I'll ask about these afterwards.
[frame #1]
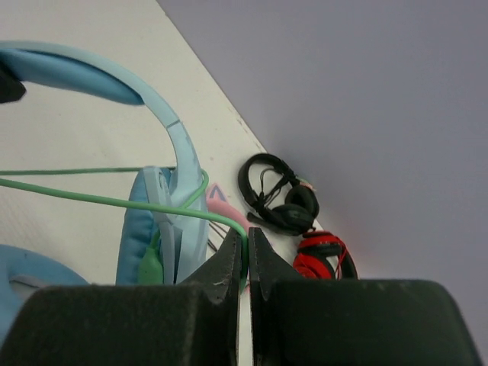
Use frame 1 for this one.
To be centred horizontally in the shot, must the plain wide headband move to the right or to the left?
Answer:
right
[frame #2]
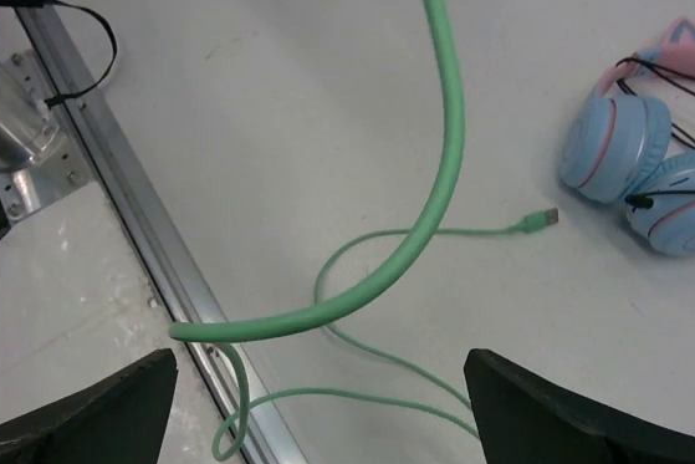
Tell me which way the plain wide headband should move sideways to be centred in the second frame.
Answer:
left
